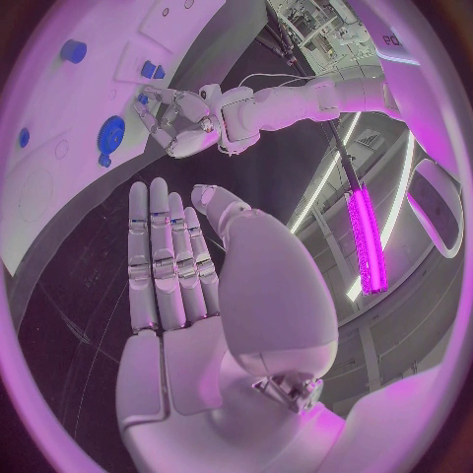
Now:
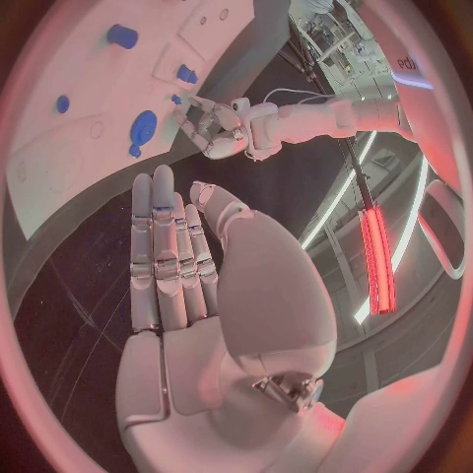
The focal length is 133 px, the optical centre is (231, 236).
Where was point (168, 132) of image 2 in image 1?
[139, 134]
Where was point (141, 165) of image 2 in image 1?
[113, 173]
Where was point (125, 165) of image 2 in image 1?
[97, 176]
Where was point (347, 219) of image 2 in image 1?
[334, 200]
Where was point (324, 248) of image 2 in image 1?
[313, 231]
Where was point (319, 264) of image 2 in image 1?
[309, 246]
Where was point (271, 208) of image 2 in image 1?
[256, 197]
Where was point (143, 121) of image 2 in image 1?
[109, 128]
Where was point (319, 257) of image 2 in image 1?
[309, 239]
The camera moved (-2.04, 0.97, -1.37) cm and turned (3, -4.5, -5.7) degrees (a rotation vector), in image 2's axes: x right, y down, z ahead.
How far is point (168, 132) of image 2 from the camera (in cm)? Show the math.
Same point in image 1: (139, 134)
Lens distortion: too large to triangulate
Depth ~ 29.6 cm
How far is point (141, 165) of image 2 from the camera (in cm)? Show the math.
Same point in image 1: (113, 173)
Lens distortion: too large to triangulate
Depth ~ 28.4 cm
